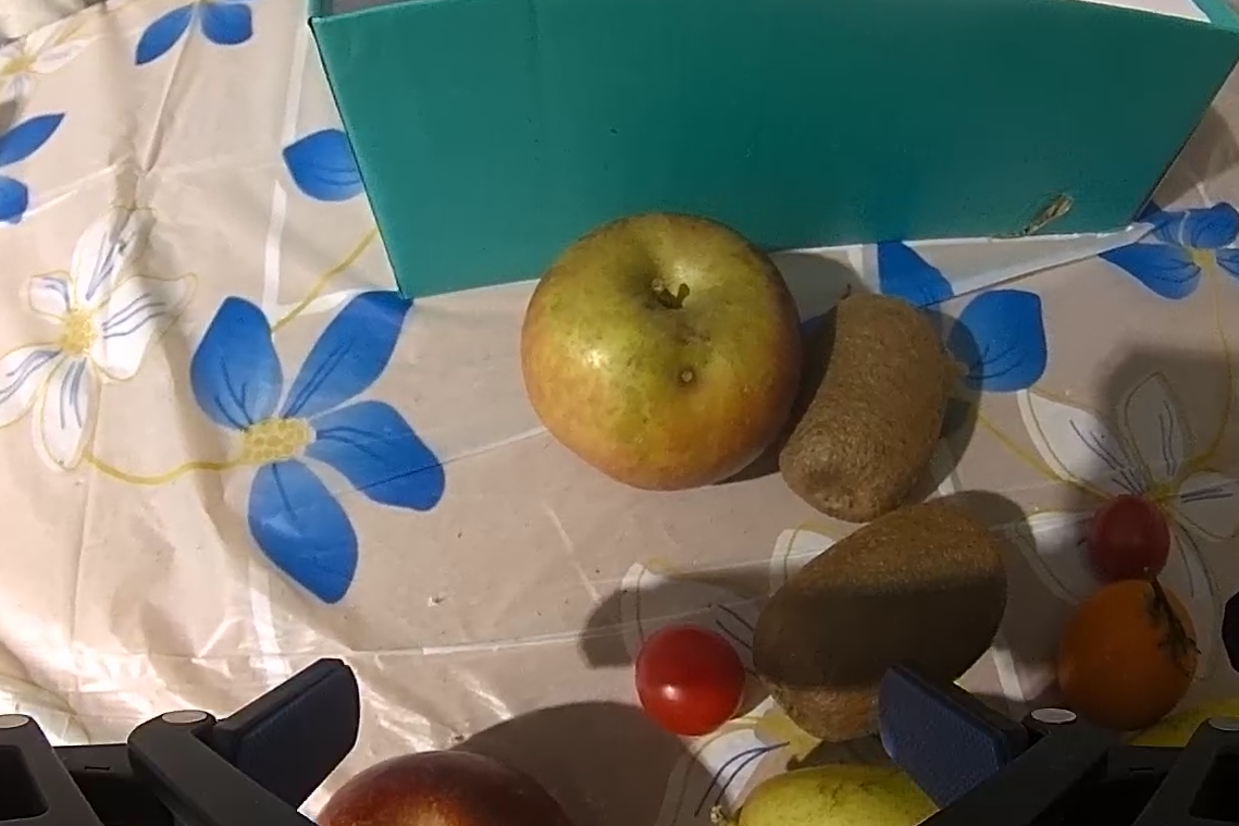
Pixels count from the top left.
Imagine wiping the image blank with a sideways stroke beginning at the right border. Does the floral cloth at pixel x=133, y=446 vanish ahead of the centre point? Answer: no
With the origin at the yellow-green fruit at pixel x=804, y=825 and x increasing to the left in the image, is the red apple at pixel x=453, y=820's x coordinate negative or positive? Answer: positive
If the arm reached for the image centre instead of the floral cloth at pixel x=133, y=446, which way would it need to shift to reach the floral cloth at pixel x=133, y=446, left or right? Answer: left
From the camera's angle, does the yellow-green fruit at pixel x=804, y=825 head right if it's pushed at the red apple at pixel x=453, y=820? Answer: no
